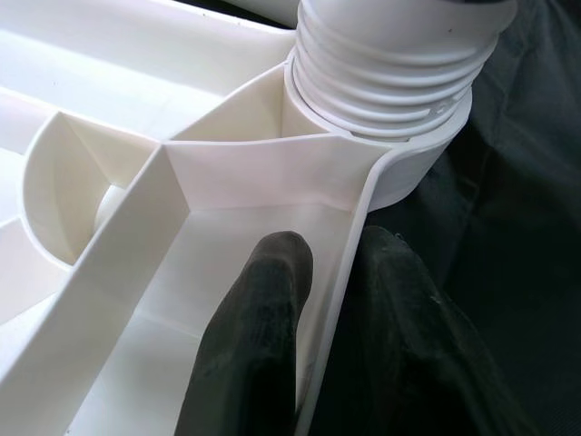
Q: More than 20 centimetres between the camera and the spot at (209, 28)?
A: nope
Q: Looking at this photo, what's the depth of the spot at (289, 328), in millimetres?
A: 62 millimetres
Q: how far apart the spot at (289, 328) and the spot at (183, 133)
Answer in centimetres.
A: 8.3 centimetres
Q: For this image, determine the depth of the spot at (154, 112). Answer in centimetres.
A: 17.4 centimetres
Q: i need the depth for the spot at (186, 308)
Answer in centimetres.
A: 12.5 centimetres
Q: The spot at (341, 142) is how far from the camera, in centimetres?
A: 10.4 centimetres
